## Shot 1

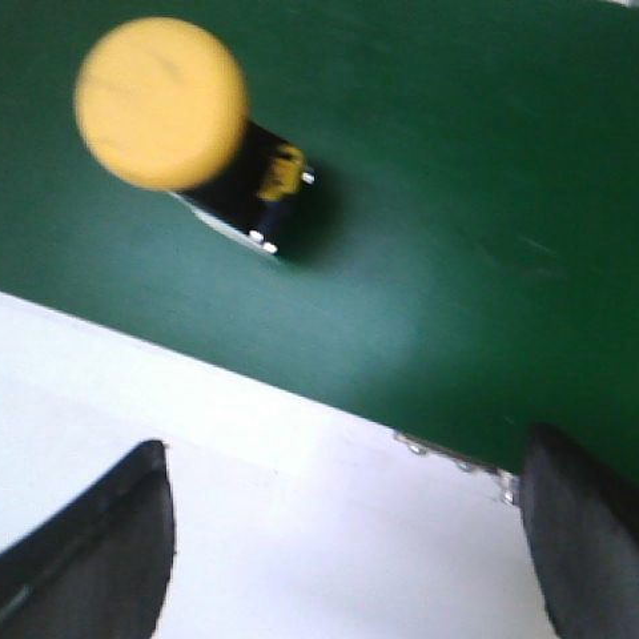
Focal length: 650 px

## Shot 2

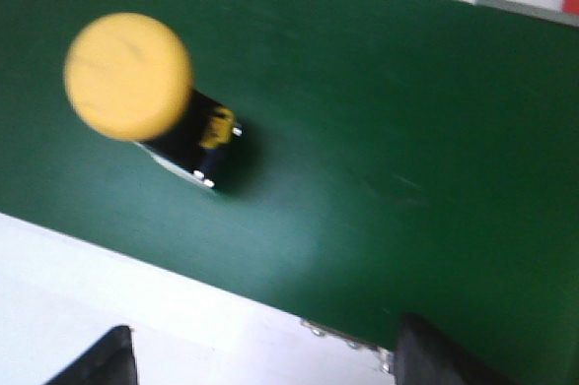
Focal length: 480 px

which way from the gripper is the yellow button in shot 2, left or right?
left
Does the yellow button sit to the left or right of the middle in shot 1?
left
